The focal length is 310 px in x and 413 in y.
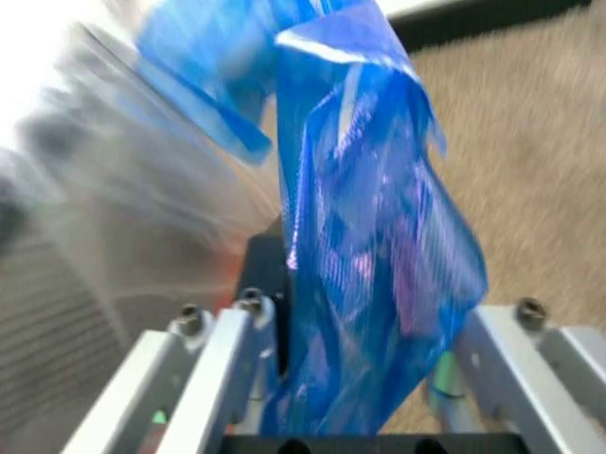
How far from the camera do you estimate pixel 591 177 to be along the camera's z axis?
0.313 meters

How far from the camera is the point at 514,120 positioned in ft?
1.189

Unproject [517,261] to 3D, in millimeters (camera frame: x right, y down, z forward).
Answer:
(209, 24, 295)

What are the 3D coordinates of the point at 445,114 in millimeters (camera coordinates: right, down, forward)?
(183, -108, 389)

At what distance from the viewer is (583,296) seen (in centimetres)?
26.9

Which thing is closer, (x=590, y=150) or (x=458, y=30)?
(x=590, y=150)

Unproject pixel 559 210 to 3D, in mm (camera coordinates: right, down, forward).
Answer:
(259, -13, 307)

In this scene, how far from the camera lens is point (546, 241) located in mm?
296

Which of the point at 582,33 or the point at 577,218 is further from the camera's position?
the point at 582,33

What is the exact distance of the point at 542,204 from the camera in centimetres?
31.2

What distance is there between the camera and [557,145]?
336mm

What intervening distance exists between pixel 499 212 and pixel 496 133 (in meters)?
0.085

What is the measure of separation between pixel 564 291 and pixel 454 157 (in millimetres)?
148

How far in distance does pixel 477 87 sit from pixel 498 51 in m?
0.060

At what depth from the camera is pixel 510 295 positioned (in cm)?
28.3

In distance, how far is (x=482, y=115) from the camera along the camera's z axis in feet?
1.231

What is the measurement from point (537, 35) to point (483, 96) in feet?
0.373

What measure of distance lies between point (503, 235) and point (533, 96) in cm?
16.1

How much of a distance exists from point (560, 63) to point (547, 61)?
1.3 centimetres

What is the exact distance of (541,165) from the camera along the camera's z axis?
13.02 inches

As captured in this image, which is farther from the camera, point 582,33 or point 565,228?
point 582,33
